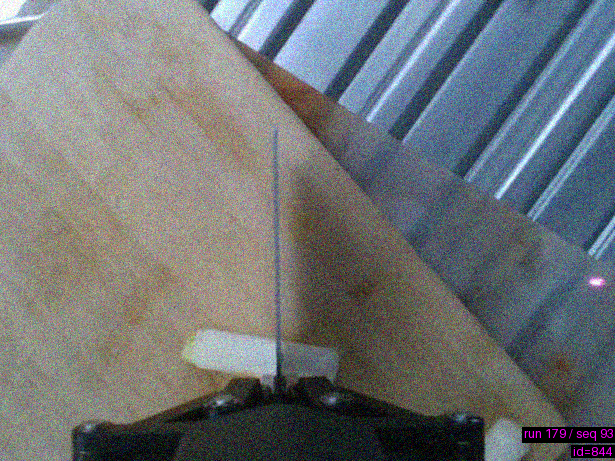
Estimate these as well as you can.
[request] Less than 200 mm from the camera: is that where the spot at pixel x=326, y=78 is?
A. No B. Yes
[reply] A
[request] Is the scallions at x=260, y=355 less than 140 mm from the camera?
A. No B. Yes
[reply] A
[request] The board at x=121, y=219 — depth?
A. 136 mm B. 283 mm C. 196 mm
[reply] B
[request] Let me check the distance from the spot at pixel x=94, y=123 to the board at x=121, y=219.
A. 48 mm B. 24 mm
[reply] A
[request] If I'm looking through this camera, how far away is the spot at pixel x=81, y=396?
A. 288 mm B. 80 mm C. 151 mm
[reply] A
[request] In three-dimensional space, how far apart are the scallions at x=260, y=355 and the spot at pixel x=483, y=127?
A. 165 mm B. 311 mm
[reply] A
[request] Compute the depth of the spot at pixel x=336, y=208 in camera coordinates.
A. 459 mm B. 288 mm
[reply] B
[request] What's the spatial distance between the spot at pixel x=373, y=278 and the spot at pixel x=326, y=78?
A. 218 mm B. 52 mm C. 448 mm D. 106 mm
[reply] D
